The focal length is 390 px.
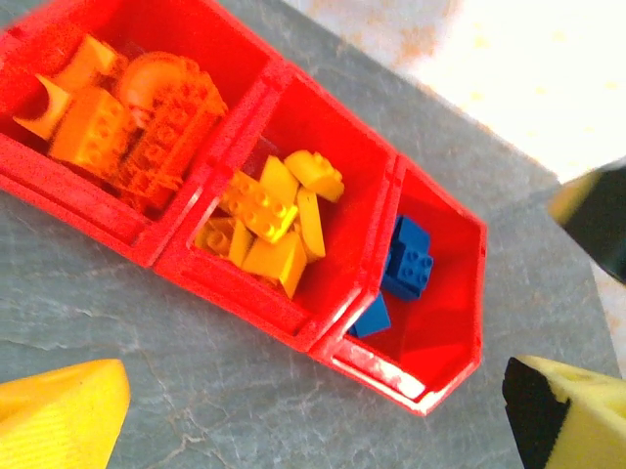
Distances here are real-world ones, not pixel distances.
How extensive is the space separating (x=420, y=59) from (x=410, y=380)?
0.445 metres

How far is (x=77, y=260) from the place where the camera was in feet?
0.790

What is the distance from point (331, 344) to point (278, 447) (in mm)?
82

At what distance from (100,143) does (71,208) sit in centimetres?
4.3

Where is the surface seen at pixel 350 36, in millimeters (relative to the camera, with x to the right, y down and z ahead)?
(56, -262, 503)

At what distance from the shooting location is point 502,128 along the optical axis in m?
0.648

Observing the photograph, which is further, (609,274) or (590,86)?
(590,86)

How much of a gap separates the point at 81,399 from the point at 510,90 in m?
0.667

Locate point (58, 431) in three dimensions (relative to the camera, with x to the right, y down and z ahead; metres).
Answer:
(-0.047, 0.037, 0.072)

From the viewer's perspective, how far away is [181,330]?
260 mm

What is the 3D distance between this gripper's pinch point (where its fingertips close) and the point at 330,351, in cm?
18.3

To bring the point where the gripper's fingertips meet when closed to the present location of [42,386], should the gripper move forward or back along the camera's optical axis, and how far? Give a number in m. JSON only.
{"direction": "back", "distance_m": 0.017}

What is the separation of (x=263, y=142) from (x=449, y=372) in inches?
9.92

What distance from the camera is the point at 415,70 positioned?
556 millimetres

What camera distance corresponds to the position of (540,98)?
590 millimetres

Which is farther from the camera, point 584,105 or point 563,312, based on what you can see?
point 584,105

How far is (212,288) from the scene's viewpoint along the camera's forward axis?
0.803 feet

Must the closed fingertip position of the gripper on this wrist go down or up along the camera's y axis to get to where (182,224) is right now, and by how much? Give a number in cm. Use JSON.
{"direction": "up", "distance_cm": 4.1}

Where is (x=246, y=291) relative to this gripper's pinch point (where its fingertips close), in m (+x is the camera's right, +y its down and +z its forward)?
(-0.041, 0.002, 0.155)

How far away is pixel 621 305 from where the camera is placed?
2.121 ft

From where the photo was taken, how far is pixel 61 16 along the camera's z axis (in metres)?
0.207

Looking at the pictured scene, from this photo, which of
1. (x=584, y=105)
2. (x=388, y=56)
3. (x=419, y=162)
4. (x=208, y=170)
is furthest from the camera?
(x=584, y=105)

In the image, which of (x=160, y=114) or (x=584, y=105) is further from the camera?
(x=584, y=105)

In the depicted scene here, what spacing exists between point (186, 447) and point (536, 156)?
2.405 ft

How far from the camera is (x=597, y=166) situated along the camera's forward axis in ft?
2.388

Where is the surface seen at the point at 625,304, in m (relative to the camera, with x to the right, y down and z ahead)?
(0.537, 0.117, 0.645)

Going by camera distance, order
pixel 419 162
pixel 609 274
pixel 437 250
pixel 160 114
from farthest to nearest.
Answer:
pixel 419 162 → pixel 437 250 → pixel 160 114 → pixel 609 274
